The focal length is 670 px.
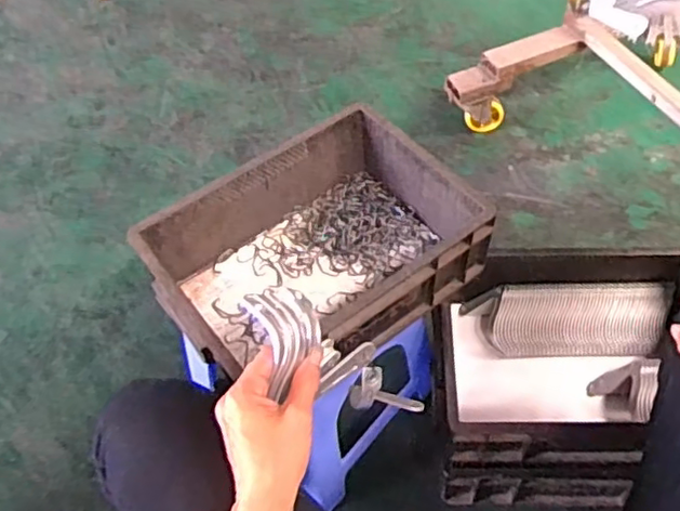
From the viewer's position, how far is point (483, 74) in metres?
1.240

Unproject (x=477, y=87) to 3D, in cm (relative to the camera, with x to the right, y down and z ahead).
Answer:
(26.1, -31.8, 124.1)

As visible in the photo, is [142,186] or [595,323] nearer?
[595,323]

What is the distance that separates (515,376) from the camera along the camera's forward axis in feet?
2.936

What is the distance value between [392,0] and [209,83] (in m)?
0.505

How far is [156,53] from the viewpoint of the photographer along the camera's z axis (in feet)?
5.178

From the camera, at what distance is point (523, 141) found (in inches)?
52.02

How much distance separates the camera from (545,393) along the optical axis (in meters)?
0.879

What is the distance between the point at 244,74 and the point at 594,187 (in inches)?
31.23

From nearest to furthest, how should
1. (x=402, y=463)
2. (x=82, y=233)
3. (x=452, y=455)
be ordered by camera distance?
(x=452, y=455) < (x=402, y=463) < (x=82, y=233)

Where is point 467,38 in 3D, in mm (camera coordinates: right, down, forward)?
(303, -514, 1549)

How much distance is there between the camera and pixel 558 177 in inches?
49.87

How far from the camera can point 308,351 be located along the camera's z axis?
50.6cm

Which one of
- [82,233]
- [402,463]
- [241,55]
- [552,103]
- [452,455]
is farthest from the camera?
[241,55]

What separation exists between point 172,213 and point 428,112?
80.2 cm

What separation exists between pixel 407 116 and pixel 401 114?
0.013 meters

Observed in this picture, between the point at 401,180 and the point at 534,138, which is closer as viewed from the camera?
the point at 401,180

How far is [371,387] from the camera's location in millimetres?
586

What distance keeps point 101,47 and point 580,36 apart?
110.1cm

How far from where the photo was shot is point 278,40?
1.566 metres

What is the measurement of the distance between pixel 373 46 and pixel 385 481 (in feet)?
3.301

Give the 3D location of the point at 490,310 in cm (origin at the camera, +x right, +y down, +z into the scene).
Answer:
(20.9, 7.5, 92.0)

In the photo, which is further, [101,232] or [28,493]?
[101,232]
